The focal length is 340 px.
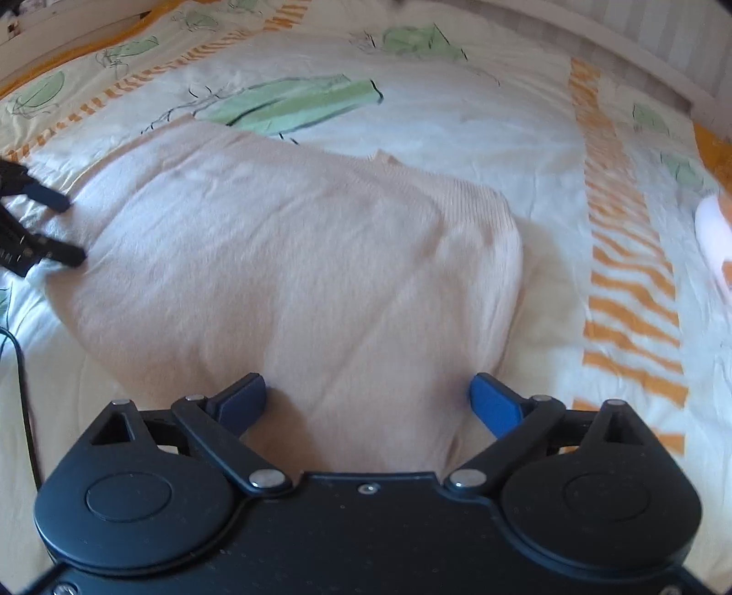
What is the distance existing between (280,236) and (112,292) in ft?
0.373

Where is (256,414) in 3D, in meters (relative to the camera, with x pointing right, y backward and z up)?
(-0.043, -0.121, -0.044)

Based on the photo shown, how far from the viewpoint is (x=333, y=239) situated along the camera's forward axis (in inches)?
7.68

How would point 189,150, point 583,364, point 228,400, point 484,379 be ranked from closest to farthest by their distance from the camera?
point 228,400, point 484,379, point 583,364, point 189,150

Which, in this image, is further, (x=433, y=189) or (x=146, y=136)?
(x=146, y=136)

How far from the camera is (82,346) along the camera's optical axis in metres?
0.141

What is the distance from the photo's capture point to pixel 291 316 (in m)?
0.165

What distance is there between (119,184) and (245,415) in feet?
0.846

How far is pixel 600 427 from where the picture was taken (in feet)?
0.221

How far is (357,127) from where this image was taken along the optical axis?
0.321 meters

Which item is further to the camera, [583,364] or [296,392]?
[583,364]

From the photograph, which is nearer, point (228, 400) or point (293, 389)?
point (228, 400)

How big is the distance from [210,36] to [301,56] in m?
0.389

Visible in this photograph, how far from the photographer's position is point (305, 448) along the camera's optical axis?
0.129 meters

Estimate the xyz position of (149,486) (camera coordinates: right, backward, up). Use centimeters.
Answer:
(-4.1, -4.6, -3.5)

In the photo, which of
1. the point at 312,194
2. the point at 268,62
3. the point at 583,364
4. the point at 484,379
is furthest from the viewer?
the point at 268,62

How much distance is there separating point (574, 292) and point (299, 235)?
0.610 ft

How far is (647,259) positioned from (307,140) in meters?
0.345

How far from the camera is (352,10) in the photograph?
71.7 centimetres

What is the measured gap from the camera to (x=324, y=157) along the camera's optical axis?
25.9 cm

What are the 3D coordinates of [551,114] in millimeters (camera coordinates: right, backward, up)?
(320, -474, 325)

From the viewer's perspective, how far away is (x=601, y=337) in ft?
0.599

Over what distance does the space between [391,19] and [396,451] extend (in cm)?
102.0
